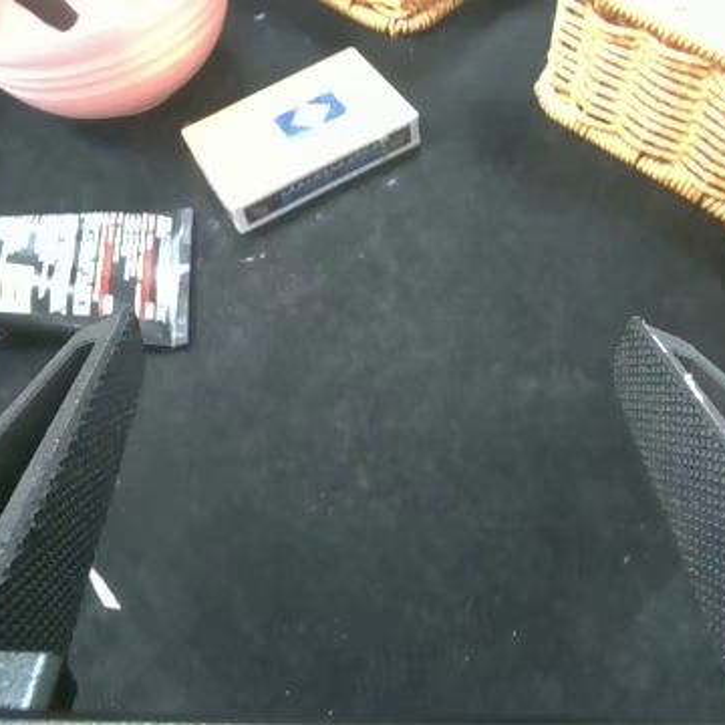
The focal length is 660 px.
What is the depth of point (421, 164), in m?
0.303
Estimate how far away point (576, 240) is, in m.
0.271
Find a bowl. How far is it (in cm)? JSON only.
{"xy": [93, 51], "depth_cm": 27.7}
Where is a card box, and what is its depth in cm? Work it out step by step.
Position in the image: (303, 135)
Opposite edges: (208, 184), (395, 90)
Size in pixels = √((395 − 208)² + (184 − 90)²) = 209 px
Physical size ≈ 9.8 cm
Distance from the camera = focal length × physical size ÷ size in pixels = 660 × 9.8 ÷ 209 = 30.9 cm
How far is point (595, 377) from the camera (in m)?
0.241
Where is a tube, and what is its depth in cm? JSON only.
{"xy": [23, 272], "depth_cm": 26.7}
